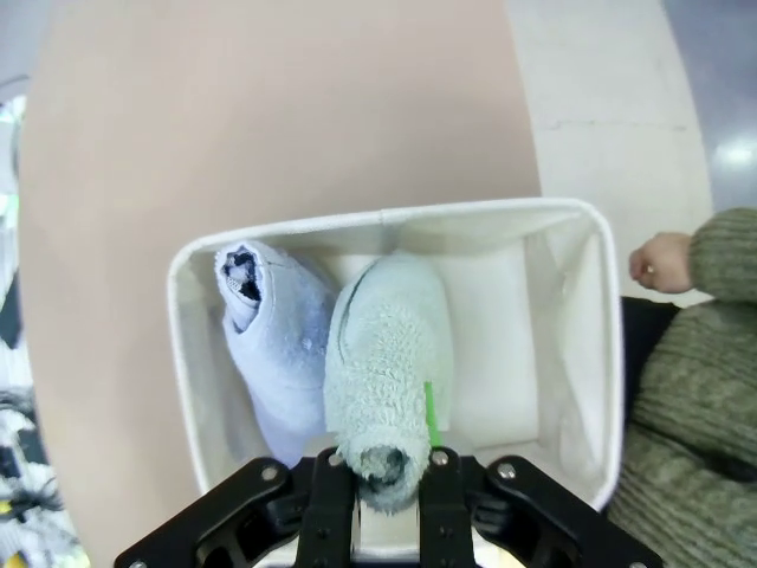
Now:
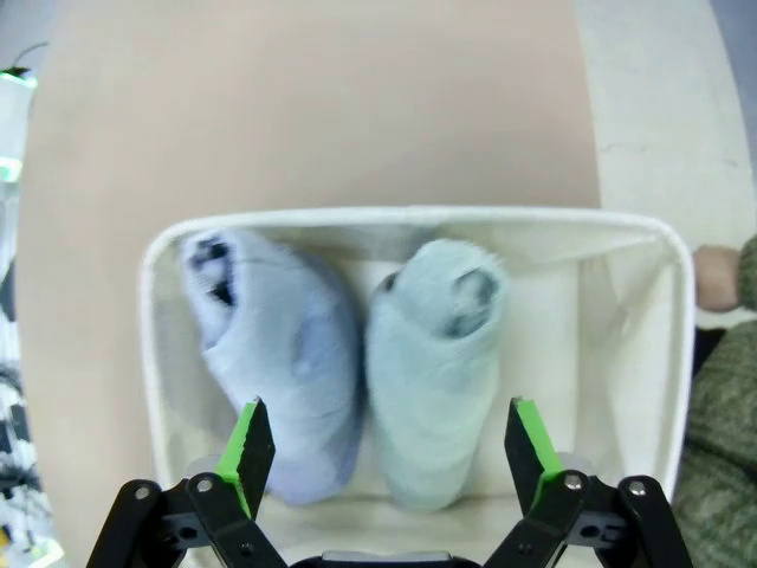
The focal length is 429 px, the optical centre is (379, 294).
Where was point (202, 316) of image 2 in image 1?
[234, 309]
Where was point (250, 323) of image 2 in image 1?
[272, 311]
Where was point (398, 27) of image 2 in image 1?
[351, 46]
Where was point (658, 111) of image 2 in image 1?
[603, 85]
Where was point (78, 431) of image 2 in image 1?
[94, 439]
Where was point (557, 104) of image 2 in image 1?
[496, 103]
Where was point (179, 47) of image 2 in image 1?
[153, 76]
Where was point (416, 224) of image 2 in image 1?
[387, 223]
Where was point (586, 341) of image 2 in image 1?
[536, 304]
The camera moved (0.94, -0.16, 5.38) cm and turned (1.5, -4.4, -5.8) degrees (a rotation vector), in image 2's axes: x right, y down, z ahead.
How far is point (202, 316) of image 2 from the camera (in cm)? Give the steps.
Match in image 1: (234, 309)
Lens distortion: too large to triangulate
Depth by eye: about 14.3 cm
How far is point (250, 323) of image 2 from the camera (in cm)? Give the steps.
Match in image 1: (272, 311)
Lens distortion: small
Corrected for the turn = (272, 311) rotated by (-1.5, 4.4, 5.8) degrees = (305, 313)
Parallax in x = 305 - 250 = 55 px
Pixels from centre = 305 - 379 = -74 px
Depth = (focal length * move right - pixels from centre * move ahead) / parallax = (429 * 0.94 - (-74) * 5.38) / 55 = (403.26 - (-398.12)) / 55 = 801.38 / 55 = 14.6 cm
